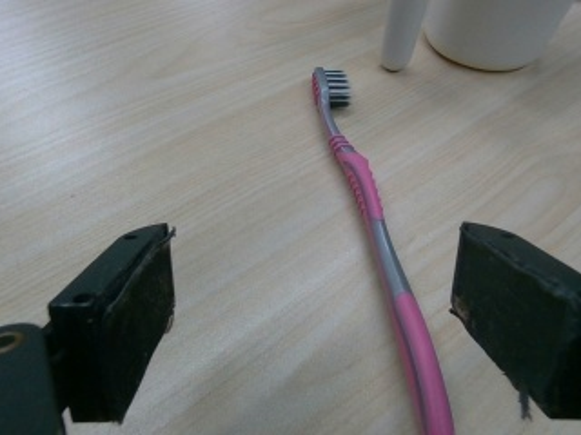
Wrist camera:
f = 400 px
Query: Which sits further from the lens, the spot at pixel (24, 62) or the toothbrush near (369, 209)?
Result: The spot at pixel (24, 62).
Query: Which sits further from the lens, the spot at pixel (24, 341) or the spot at pixel (327, 51)?
Result: The spot at pixel (327, 51).
Query: Which sits further from the lens, the spot at pixel (117, 225) or the spot at pixel (376, 359)?
Result: The spot at pixel (117, 225).
Query: Which sits further from the lens, the spot at pixel (46, 154) or the spot at pixel (429, 31)?
Result: The spot at pixel (429, 31).
Query: what's the real distance the toothbrush near (369, 209) to the spot at pixel (429, 31)
Result: Roughly 14.6 centimeters.
Query: Please estimate how far the spot at pixel (376, 359) lies from the spot at pixel (46, 154).
Result: Roughly 16.9 centimeters.
